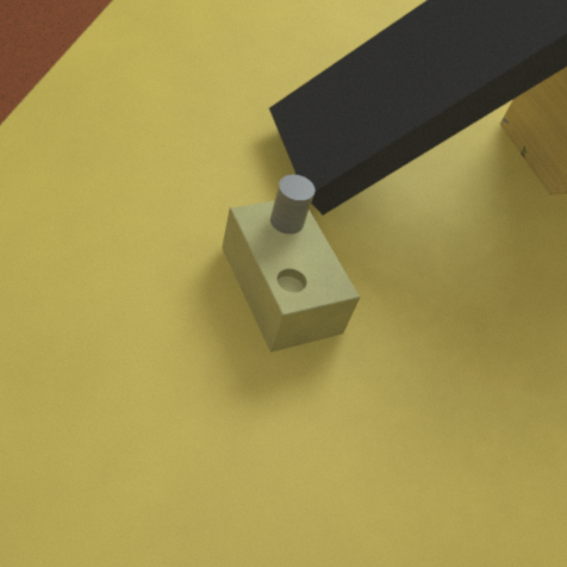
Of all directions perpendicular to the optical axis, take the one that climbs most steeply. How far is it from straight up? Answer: about 50 degrees
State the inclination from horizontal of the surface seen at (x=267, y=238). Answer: about 0 degrees
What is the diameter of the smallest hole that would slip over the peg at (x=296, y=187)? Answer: about 2 centimetres
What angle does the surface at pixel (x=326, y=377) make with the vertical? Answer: about 90 degrees
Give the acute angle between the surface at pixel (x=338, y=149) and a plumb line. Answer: about 48 degrees
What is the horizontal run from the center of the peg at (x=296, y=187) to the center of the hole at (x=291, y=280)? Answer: about 4 centimetres
